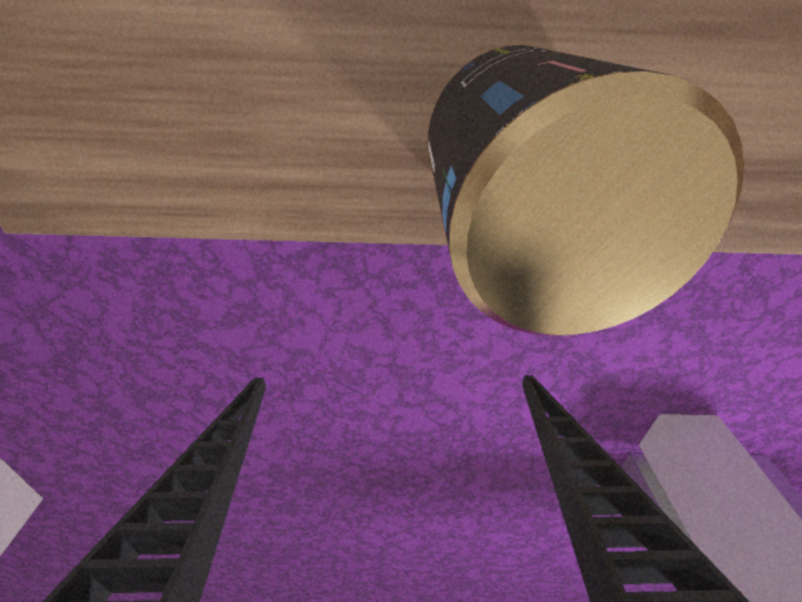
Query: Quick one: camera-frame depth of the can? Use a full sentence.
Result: The distance from the camera to the can comes out to 9.1 centimetres.
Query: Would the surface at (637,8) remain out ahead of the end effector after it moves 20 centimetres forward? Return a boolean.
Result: false
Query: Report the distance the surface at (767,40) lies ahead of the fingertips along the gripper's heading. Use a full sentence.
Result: The forward offset of the surface at (767,40) from the gripper's fingertips along the gripper's axis is 10.4 centimetres.
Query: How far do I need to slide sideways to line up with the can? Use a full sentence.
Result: The sideways correction needed to align the end effector with the can is 4.4 centimetres right.
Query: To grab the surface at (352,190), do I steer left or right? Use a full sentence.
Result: To line up with the surface at (352,190), the gripper must shift left.
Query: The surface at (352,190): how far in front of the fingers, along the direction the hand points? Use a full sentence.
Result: Counting only the direction the gripper points, the surface at (352,190) is ahead of the jaw tips by 10.8 centimetres.
